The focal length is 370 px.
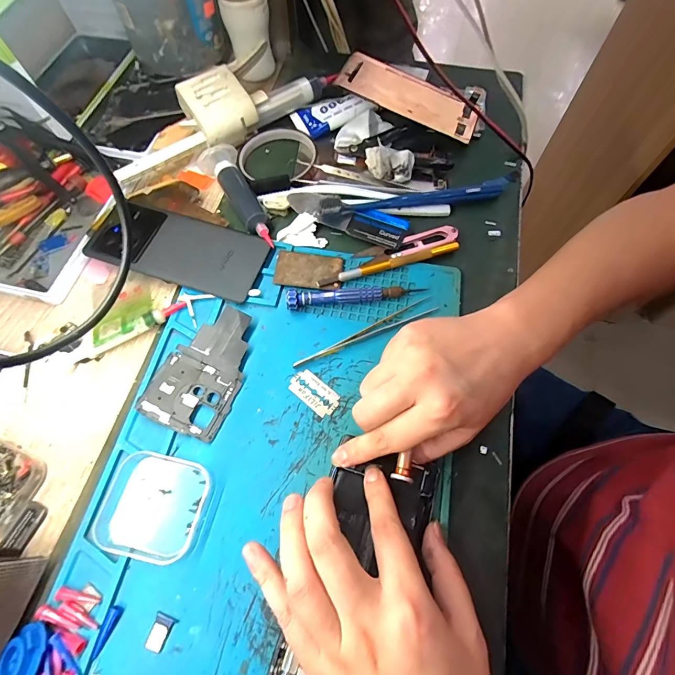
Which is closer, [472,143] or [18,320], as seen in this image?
[18,320]

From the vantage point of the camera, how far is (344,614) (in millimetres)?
186

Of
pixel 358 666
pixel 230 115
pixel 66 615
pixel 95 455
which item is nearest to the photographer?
pixel 358 666

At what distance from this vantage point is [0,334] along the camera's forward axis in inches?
12.94

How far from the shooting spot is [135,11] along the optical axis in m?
0.398

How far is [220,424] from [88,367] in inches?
5.15

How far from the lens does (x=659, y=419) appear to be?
991mm

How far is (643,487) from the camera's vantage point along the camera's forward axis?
30.3 cm

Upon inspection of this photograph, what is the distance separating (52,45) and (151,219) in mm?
369

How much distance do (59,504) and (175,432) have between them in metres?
0.094

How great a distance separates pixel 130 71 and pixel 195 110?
0.183 metres

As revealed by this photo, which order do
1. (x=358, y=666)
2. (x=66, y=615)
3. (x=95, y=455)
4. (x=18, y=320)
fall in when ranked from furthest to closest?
(x=18, y=320)
(x=95, y=455)
(x=66, y=615)
(x=358, y=666)

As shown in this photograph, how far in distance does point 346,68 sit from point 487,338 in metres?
0.362

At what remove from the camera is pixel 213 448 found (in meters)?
0.280

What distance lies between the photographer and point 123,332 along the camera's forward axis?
305 mm

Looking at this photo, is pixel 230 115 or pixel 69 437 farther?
pixel 230 115

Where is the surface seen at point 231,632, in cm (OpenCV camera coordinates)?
(-6.7, 18.6, 23.4)

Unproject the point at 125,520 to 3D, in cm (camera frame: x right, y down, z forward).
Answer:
(-14.5, 12.5, 25.3)

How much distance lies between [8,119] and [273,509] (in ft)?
1.548

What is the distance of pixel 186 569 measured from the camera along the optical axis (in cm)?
24.7

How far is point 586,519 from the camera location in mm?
325

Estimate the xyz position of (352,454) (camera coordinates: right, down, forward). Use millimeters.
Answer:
(10, 81, 258)

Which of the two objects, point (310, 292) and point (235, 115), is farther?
point (235, 115)
